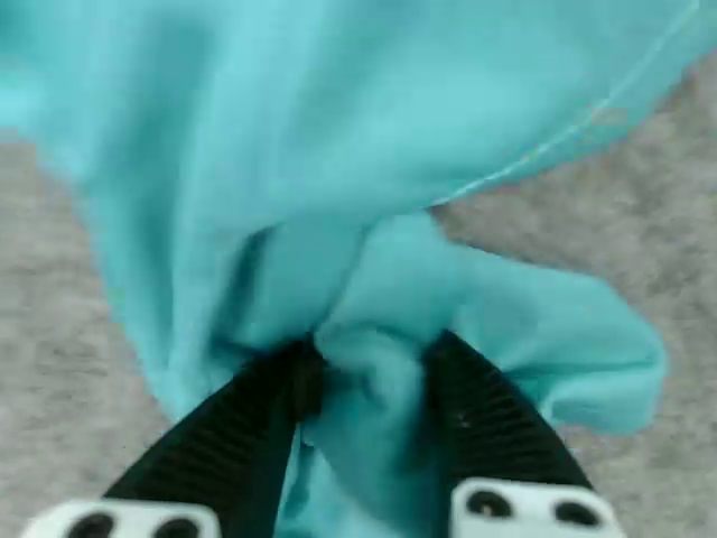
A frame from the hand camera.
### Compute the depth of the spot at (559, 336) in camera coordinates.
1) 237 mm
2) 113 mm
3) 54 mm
2

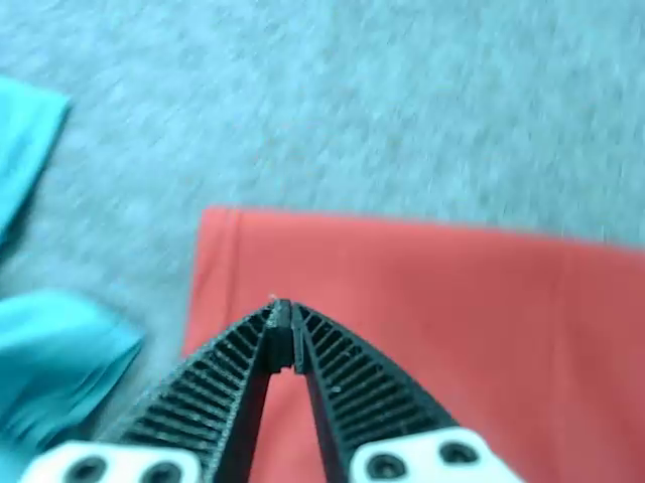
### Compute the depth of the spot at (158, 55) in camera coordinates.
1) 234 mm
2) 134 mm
1

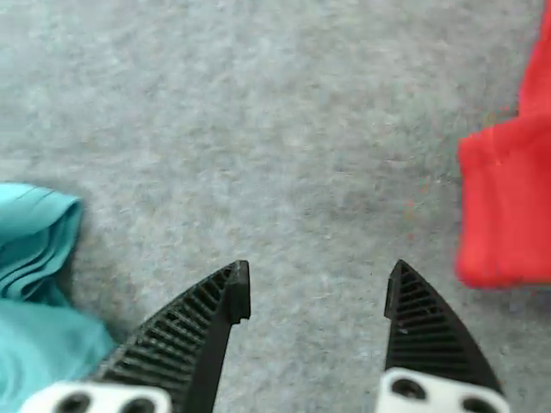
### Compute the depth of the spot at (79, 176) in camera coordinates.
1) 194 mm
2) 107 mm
1

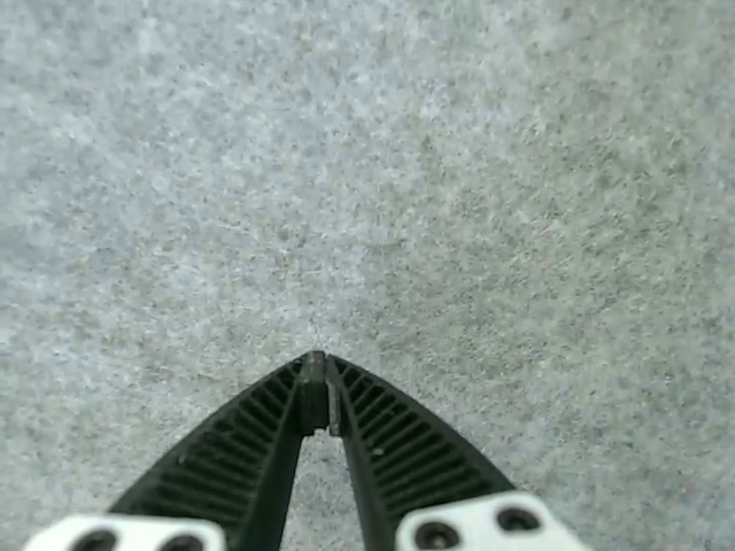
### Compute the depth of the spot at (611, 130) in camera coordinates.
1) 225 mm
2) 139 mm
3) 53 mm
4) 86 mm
2

